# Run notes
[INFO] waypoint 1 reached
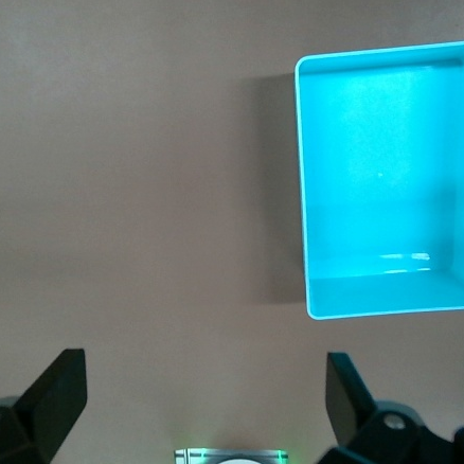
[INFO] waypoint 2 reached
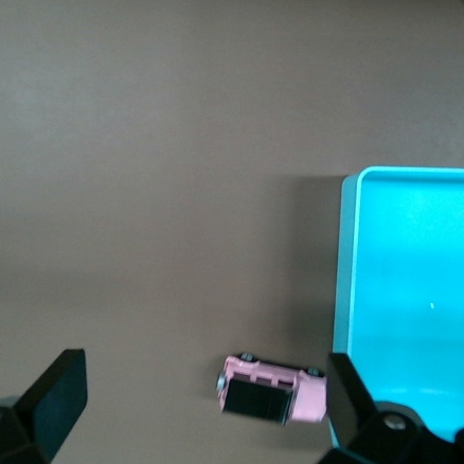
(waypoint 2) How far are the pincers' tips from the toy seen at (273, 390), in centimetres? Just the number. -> 31.0
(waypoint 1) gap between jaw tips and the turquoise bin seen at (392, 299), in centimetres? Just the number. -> 44.4
